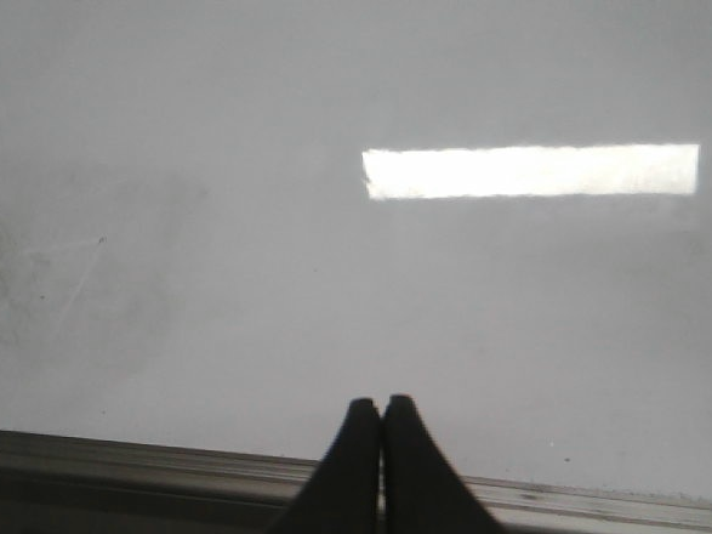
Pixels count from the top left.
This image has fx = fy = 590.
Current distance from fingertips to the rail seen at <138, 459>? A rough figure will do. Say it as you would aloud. Twenty-one centimetres
